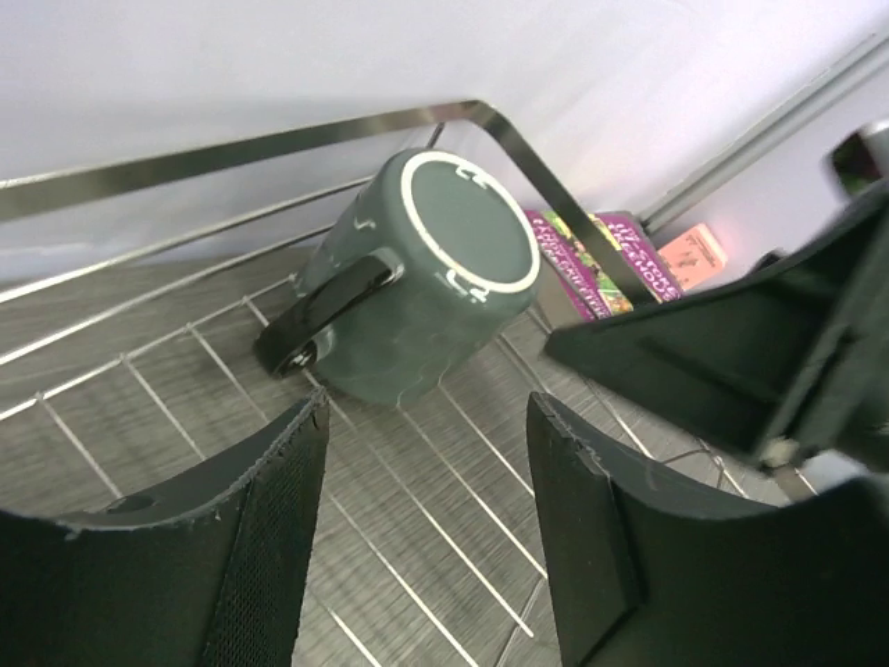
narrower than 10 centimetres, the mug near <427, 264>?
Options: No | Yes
Yes

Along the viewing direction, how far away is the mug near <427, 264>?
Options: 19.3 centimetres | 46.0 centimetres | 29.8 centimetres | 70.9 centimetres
19.3 centimetres

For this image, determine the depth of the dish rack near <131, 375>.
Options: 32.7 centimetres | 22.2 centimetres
22.2 centimetres

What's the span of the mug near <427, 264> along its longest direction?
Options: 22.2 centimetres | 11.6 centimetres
11.6 centimetres

